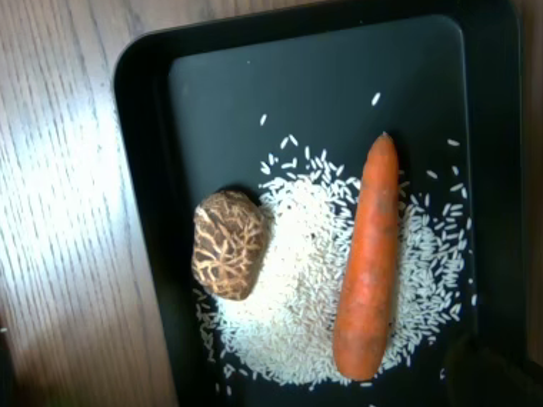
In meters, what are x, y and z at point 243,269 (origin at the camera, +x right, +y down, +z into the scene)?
(-0.016, 0.036, 0.255)

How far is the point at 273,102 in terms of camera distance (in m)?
0.254

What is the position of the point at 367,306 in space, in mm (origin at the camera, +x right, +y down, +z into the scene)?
(51, 55, 255)

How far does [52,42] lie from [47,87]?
0.026 meters

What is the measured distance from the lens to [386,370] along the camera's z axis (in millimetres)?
293

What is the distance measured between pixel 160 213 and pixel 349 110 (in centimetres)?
11.8

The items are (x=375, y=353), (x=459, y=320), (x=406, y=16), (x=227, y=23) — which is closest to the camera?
(x=227, y=23)

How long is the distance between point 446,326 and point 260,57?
189 mm

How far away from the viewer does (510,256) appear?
24.1 centimetres

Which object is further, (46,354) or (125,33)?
(46,354)

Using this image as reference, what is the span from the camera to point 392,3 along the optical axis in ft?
0.720

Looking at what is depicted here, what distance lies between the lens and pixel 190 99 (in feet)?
0.842

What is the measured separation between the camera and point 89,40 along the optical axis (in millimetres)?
254

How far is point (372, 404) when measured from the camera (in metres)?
0.300

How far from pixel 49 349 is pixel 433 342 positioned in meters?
0.252

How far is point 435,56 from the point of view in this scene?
0.245 metres

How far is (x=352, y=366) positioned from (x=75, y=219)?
18.7cm

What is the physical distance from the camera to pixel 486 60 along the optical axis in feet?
0.761

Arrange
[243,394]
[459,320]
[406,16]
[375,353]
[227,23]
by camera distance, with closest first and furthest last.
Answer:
[227,23]
[406,16]
[375,353]
[459,320]
[243,394]

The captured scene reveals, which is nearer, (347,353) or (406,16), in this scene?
(406,16)

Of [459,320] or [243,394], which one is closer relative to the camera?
[459,320]

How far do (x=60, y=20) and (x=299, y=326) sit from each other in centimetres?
22.7

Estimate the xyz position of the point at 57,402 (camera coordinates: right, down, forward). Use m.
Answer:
(-0.154, 0.143, 0.321)
